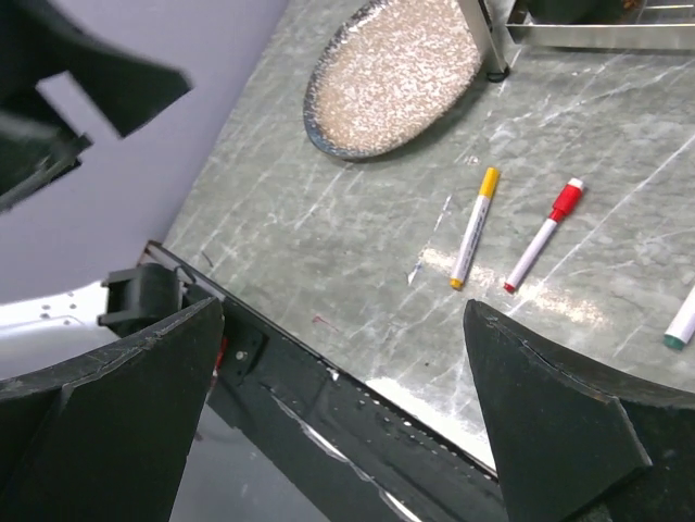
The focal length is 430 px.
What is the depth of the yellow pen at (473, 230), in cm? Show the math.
Actual span ≈ 12.4 cm
Edge pixels: (454, 288), (494, 168)
Apparent span = √((494 - 454)² + (288 - 168)²) = 126 px
Distance = focal length · actual span / apparent span = 430 · 12.4 / 126 = 42.3 cm
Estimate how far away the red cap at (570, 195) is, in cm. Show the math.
Actual span ≈ 3.9 cm
Edge pixels: (554, 220), (580, 181)
Apparent span = √((580 - 554)² + (220 - 181)²) = 47 px
Distance = focal length · actual span / apparent span = 430 · 3.9 / 47 = 35.7 cm
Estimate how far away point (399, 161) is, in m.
0.501
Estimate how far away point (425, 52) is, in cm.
52.4
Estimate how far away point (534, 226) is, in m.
0.382
